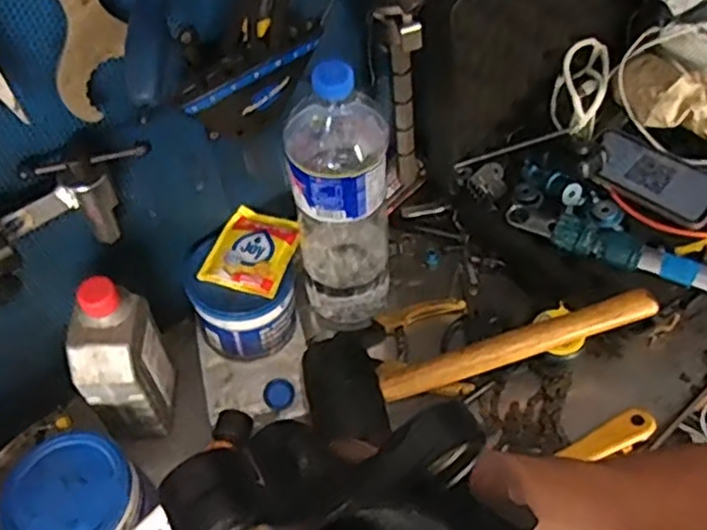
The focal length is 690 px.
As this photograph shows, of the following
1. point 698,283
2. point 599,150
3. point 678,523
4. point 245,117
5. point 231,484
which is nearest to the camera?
point 231,484

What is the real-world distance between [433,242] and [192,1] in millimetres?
388

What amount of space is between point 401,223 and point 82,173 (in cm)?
39.4

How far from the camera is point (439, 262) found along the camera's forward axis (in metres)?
0.787

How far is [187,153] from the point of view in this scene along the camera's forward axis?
0.635m

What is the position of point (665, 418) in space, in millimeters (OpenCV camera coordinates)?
(303, 149, 666)

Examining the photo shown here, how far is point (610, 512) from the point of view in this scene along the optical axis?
32.9 centimetres

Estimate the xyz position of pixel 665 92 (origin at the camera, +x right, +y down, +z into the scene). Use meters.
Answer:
(0.336, -0.186, 0.738)

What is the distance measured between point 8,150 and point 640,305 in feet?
1.804

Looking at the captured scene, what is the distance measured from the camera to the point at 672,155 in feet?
2.494

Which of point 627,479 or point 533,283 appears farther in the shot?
point 533,283

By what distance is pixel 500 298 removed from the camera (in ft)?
2.457

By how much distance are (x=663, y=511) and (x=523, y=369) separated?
0.340 m

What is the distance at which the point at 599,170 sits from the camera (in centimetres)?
73.7

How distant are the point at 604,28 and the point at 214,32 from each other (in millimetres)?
498

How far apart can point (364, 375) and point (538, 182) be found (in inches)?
11.70

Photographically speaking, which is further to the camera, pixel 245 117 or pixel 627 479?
pixel 245 117

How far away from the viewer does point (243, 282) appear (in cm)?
66.4

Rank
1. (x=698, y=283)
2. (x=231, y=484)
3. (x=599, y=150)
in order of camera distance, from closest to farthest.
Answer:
(x=231, y=484)
(x=698, y=283)
(x=599, y=150)

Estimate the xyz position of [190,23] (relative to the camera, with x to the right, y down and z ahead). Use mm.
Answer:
(-127, -188, 539)

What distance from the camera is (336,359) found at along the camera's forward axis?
2.160 feet

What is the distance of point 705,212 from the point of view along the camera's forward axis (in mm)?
700

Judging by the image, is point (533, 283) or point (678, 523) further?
point (533, 283)
